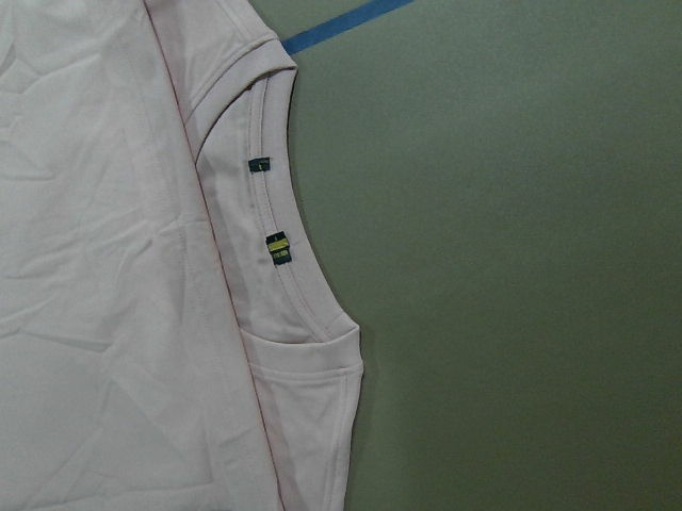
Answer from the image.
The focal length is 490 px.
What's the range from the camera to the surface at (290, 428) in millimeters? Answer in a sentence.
The depth of the surface at (290, 428) is 282 mm.
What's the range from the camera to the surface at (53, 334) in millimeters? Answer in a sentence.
The depth of the surface at (53, 334) is 325 mm.
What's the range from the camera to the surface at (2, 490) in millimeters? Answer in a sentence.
The depth of the surface at (2, 490) is 333 mm.
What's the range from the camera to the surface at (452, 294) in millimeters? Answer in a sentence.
The depth of the surface at (452, 294) is 260 mm.
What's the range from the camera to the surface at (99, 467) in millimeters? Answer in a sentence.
The depth of the surface at (99, 467) is 314 mm.
